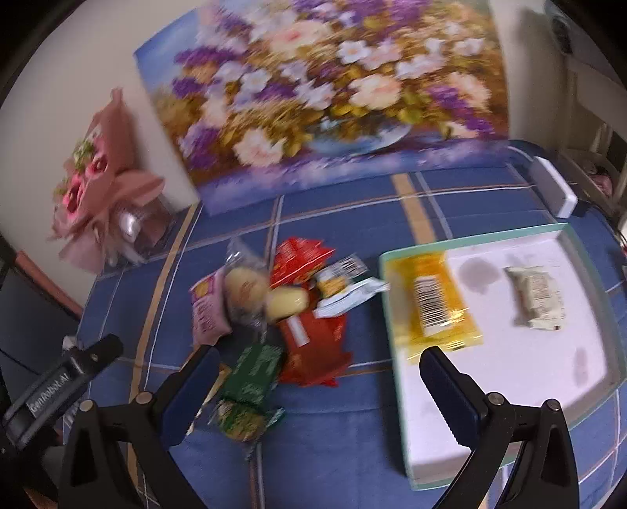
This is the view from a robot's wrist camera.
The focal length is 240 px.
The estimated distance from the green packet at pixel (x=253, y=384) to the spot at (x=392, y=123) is 38.1 centimeters.
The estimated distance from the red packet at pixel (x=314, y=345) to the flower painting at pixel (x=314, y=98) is 32.4 centimeters.
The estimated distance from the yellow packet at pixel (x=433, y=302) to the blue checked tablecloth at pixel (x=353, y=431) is 13.4 centimeters.
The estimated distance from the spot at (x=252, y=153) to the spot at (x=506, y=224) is 39.6 centimeters.
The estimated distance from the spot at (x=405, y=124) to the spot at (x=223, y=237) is 34.7 centimeters.
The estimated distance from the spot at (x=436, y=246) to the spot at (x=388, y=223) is 8.5 centimeters.
